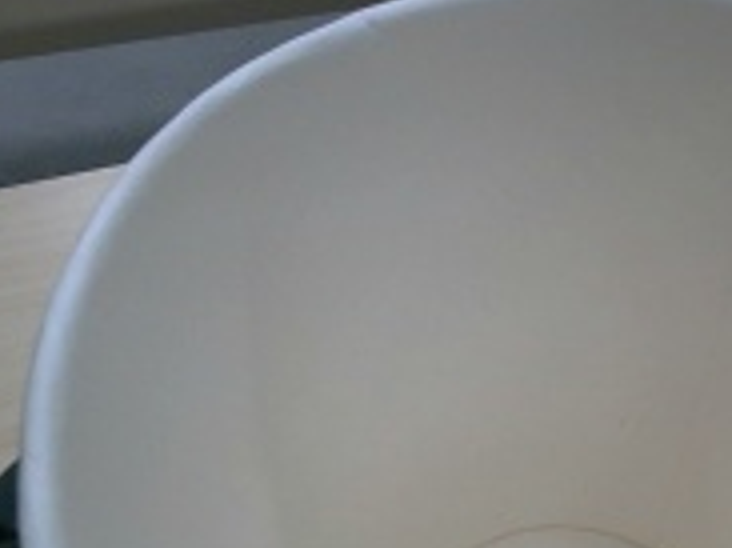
depth at the spot at pixel <66, 46> = 1.54 meters
the spot at pixel <34, 278> depth (from camera) = 0.36 meters
nearest pick (the spot at pixel <74, 214>, the spot at pixel <86, 66>) = The spot at pixel <74, 214>
camera-to-spot at pixel <22, 118> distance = 1.82 meters
nearest to cam (the spot at pixel <26, 38>|the spot at pixel <206, 42>) = The spot at pixel <26, 38>
